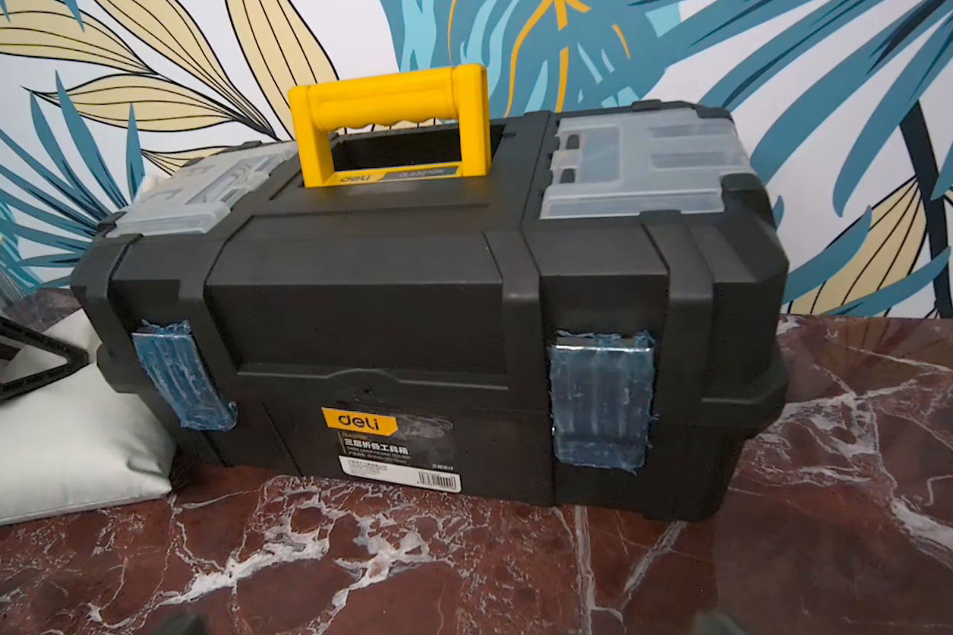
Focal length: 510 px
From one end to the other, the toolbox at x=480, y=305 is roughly 38.6 centimeters.
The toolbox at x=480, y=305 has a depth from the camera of 24.6 centimeters.
